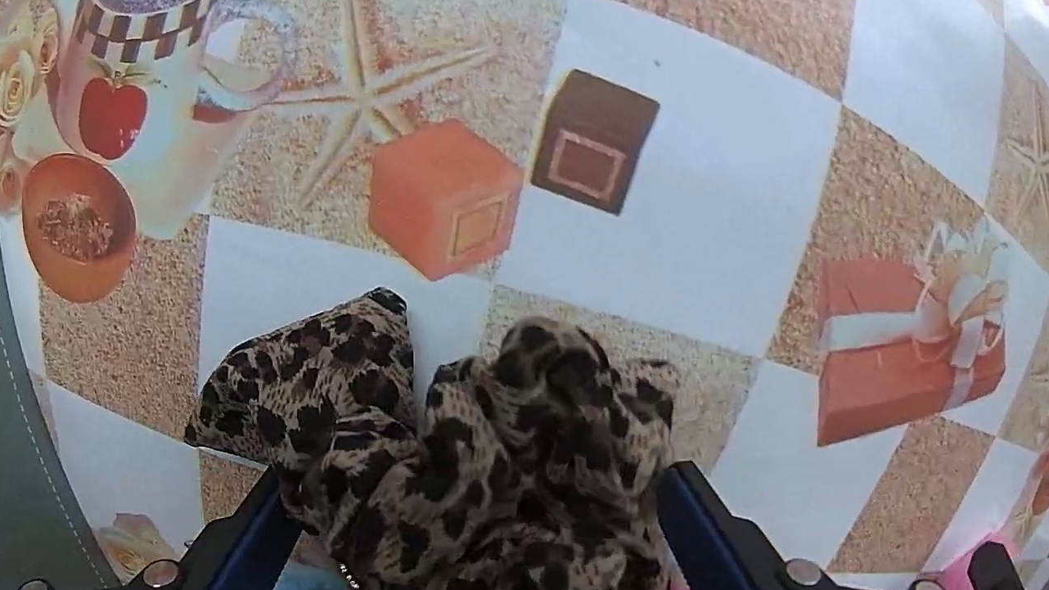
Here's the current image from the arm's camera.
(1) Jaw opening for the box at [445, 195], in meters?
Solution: 0.033
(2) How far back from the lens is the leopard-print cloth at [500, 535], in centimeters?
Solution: 8.1
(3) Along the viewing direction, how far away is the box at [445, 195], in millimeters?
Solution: 97
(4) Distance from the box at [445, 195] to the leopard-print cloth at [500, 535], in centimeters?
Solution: 6.4
